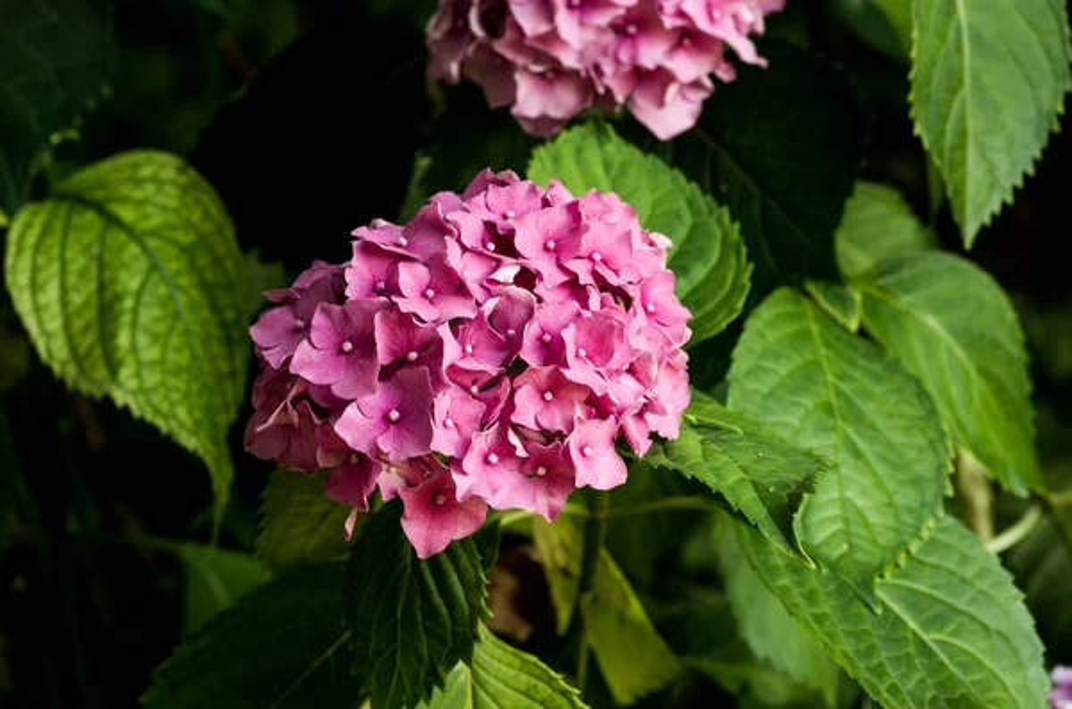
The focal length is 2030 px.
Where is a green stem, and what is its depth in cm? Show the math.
Pixel: (588, 574)
Edges: (581, 692), (599, 493)
Size in pixels = sqrt((599 - 581)^2 + (692 - 493)^2) = 200 px
Physical size ≈ 6.7 cm
Distance from the camera = focal length * physical size / size in pixels = 2030 * 6.7 / 200 = 68.0 cm
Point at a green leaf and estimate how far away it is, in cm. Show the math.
Pixel: (844, 429)
Edges: (772, 297), (904, 550)
Size in pixels = sqrt((904 - 772)^2 + (550 - 297)^2) = 285 px
Physical size ≈ 9.3 cm
Distance from the camera = focal length * physical size / size in pixels = 2030 * 9.3 / 285 = 66.2 cm
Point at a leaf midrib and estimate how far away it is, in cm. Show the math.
Pixel: (942, 338)
Edges: (865, 281), (1022, 484)
Size in pixels = sqrt((1022 - 865)^2 + (484 - 281)^2) = 257 px
Physical size ≈ 9.7 cm
Distance from the camera = focal length * physical size / size in pixels = 2030 * 9.7 / 257 = 76.6 cm
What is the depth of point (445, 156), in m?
0.718
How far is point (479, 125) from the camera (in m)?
0.722
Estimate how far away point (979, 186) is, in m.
0.664
